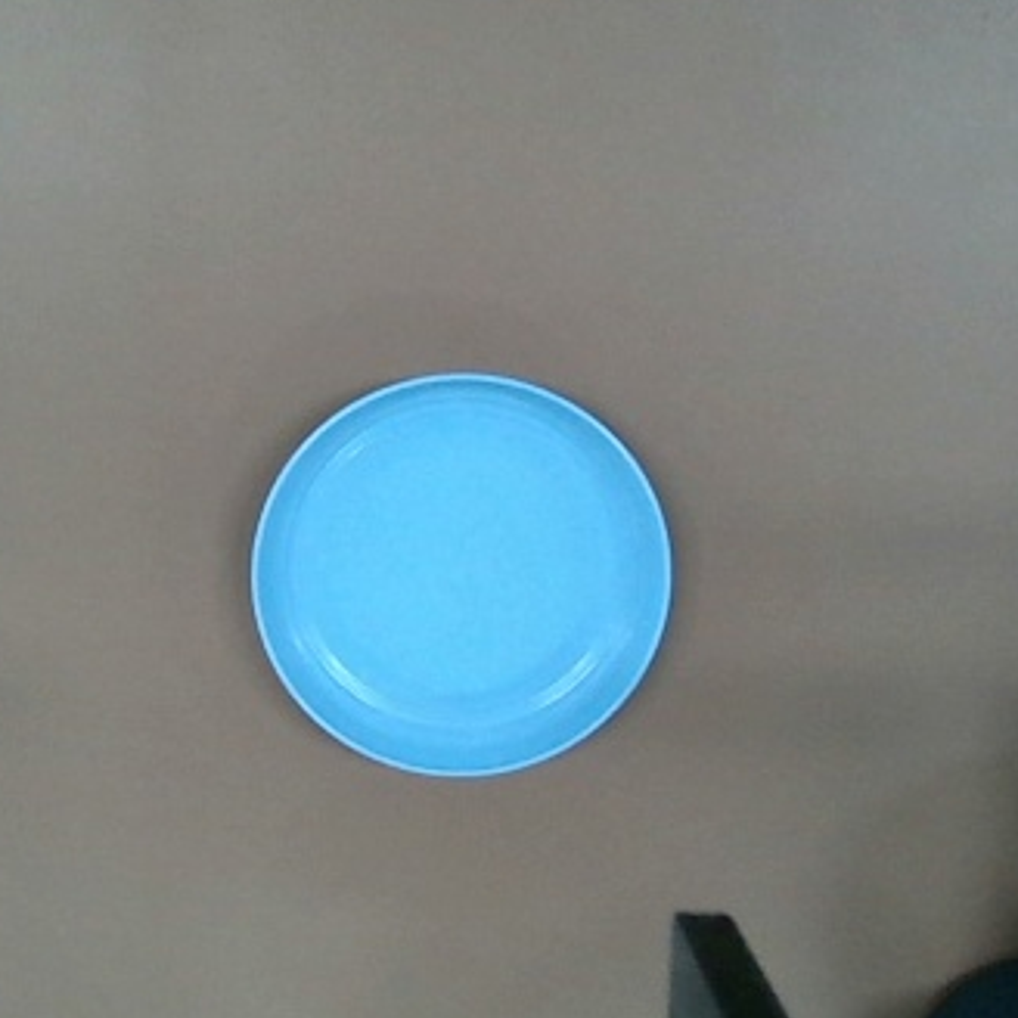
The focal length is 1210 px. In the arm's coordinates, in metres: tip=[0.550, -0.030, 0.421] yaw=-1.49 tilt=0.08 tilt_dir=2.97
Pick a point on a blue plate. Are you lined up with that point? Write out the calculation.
Blue plate: at (457, 538)
Where the gripper would land: (393, 461)
Gap right in the image ≈ 0.031 m
Gap up in the image ≈ -0.039 m
Image right, in the arm's axes = (cos(yaw), sin(yaw)) = (cos(-1.49), sin(-1.49)) = (0.081, -0.997)
Image up, in the arm's axes = (-sin(yaw), cos(yaw)) = (0.997, 0.081)
Move = gap right · image right + gap up · image up = 0.031 · (0.081, -0.997) + (-0.039) · (0.997, 0.081) = (-0.036, -0.034) m
Target = tip + move = (0.550, -0.030) + (-0.036, -0.034) = (0.514, -0.064) m
Distance to move = √((-0.036)² + (-0.034)²) = 0.050 m
Lined up (within 0.02 m)? 0.050 ≥ 0.02, so no
